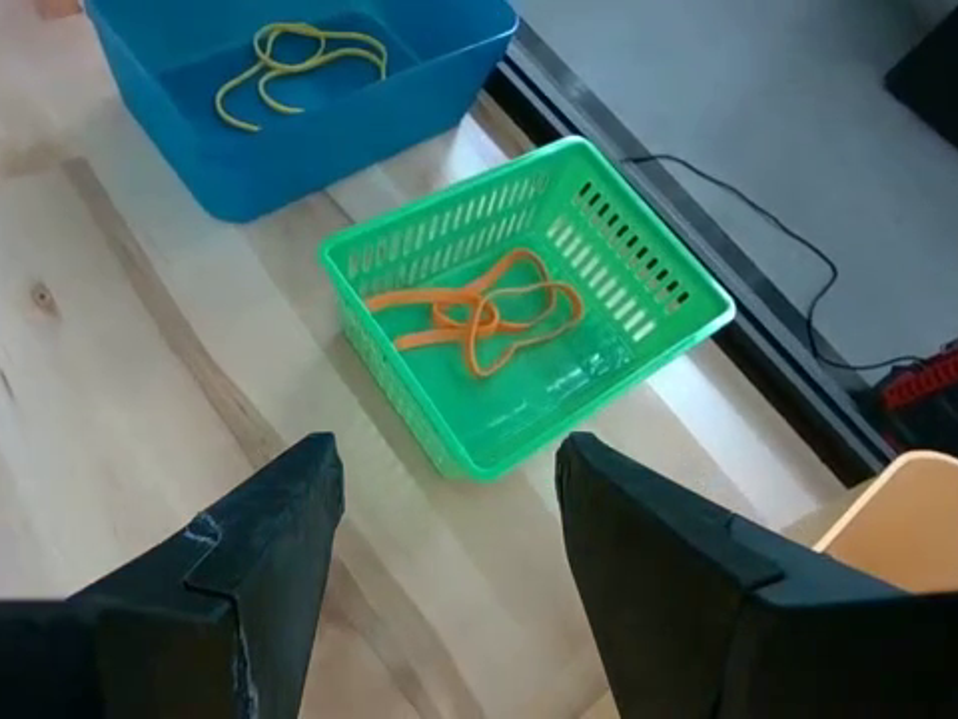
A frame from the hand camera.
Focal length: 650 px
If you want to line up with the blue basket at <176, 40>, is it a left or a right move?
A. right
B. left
B
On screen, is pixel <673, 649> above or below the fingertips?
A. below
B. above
A
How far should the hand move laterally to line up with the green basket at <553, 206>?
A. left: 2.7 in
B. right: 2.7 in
B
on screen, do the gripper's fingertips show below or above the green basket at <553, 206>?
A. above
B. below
B
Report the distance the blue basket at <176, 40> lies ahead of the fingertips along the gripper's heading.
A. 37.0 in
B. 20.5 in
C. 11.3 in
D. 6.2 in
C
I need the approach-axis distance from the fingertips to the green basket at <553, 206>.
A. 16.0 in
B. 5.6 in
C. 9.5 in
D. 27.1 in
C
